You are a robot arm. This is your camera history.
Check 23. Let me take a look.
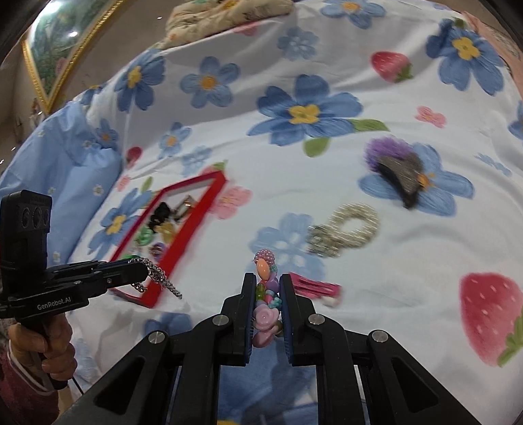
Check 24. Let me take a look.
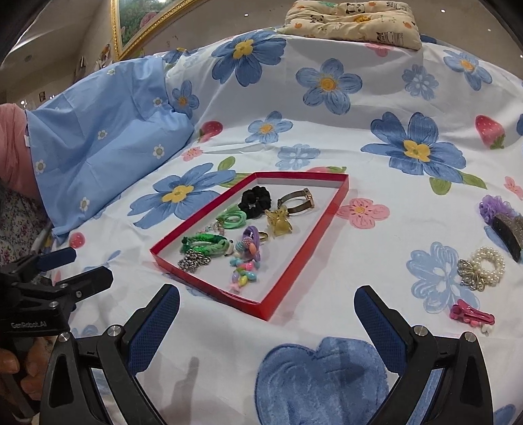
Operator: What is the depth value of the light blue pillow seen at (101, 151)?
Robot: From the viewpoint of this photo, the light blue pillow seen at (101, 151) is 56.6 cm away.
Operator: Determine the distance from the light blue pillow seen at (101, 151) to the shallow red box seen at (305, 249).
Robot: The segment joining the light blue pillow seen at (101, 151) and the shallow red box seen at (305, 249) has a length of 75.8 cm.
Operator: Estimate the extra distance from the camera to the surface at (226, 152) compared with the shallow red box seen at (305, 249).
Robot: From the camera, the surface at (226, 152) is more distant than the shallow red box seen at (305, 249) by 38.7 cm.
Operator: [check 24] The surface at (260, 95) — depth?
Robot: Measured from the camera, the surface at (260, 95) is 57.9 cm away.
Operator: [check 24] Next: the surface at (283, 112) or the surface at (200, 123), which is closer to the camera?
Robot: Between the surface at (283, 112) and the surface at (200, 123), the lens is nearest to the surface at (283, 112).
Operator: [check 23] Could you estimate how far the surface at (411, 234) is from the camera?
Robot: Seen from the camera, the surface at (411, 234) lies at a depth of 18.7 cm.
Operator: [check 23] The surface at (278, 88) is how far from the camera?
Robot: The depth at the surface at (278, 88) is 49.6 cm.
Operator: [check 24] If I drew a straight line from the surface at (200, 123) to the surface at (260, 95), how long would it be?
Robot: The actual distance between the surface at (200, 123) and the surface at (260, 95) is close to 27.7 cm.
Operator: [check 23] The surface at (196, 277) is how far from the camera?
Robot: The depth of the surface at (196, 277) is 26.3 cm.
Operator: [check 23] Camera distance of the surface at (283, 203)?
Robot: The camera is separated from the surface at (283, 203) by 30.2 cm.
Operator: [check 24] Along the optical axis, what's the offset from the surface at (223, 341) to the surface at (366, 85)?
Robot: The depth of the surface at (366, 85) minus the depth of the surface at (223, 341) comes out to 30.1 cm.
